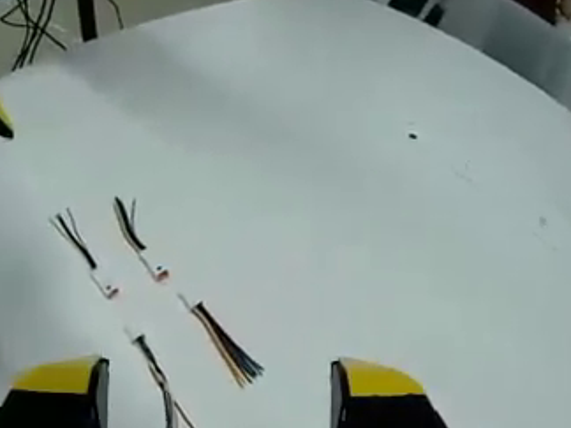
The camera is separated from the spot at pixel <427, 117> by 50.3 cm.
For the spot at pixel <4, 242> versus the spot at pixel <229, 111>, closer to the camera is the spot at pixel <4, 242>.
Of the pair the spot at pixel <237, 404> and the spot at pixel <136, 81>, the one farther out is the spot at pixel <136, 81>.
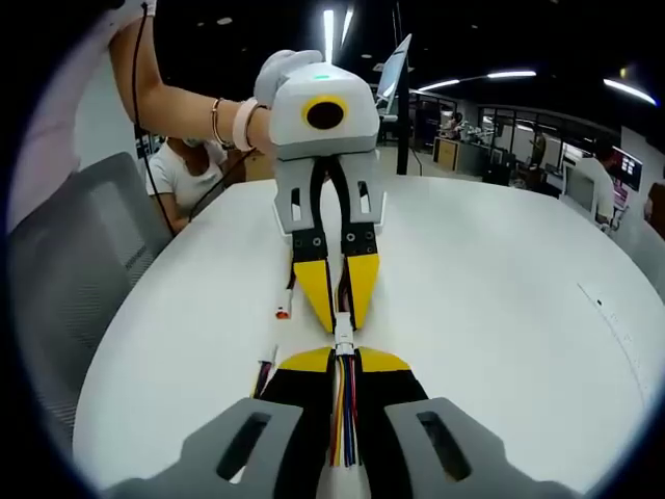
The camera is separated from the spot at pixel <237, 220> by 30.8 cm.
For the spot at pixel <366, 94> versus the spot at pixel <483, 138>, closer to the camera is the spot at pixel <366, 94>.
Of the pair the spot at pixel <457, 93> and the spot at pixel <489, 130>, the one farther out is the spot at pixel <457, 93>.
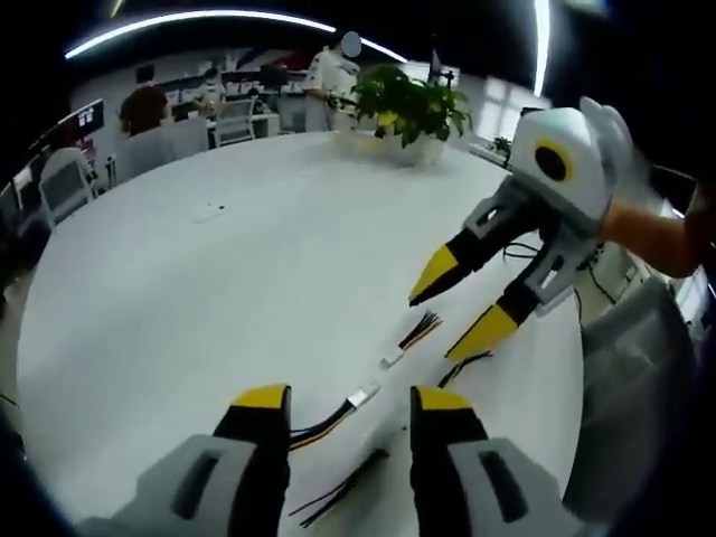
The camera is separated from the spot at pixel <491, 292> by 26.4 cm.
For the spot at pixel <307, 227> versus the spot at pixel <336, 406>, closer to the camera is the spot at pixel <336, 406>.
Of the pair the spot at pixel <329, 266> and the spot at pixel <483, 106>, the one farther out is the spot at pixel <483, 106>.
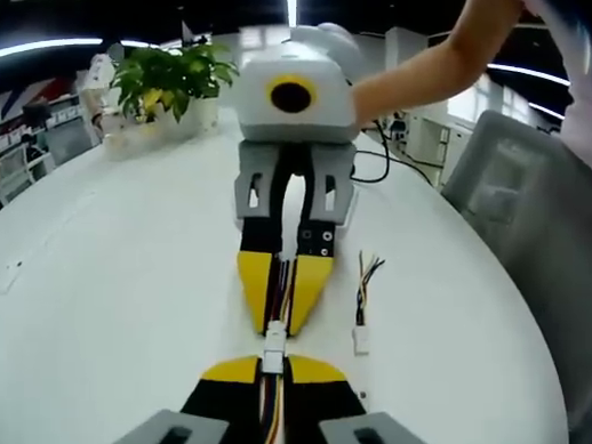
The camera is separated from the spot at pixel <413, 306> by 15.1 cm.
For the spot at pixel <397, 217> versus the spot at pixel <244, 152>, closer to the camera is the spot at pixel <244, 152>.
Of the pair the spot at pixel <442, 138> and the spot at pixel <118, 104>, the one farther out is the spot at pixel <442, 138>.
